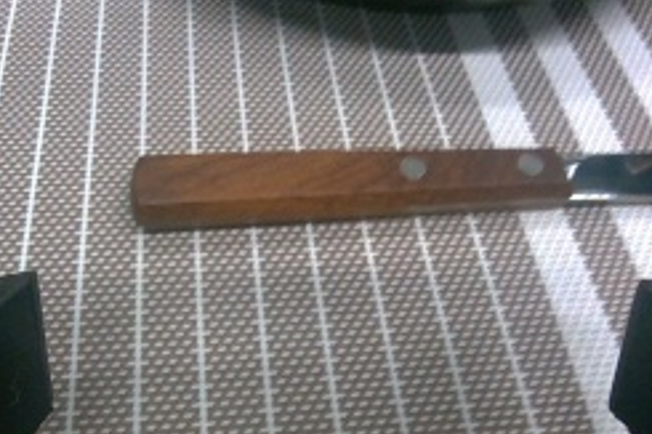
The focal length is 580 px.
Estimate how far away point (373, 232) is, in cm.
13.4
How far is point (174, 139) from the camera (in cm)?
14.6
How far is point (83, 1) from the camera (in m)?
0.17
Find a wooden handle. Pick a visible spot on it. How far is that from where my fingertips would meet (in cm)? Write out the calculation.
Where the fingertips would meet: at (326, 315), depth ≈ 11.4 cm
Wooden handle: at (240, 190), depth ≈ 12.5 cm
Ahead = object depth - fingertip depth = 12.5 - 11.4 = 1.1 cm
Right of the fingertips ≈ -1.7 cm
Down from the fingertips ≈ -2.6 cm
Total distance = √(ahead² + right² + down²) = √(1.1² + (-1.7)² + (-2.6)²) = 3.3 cm
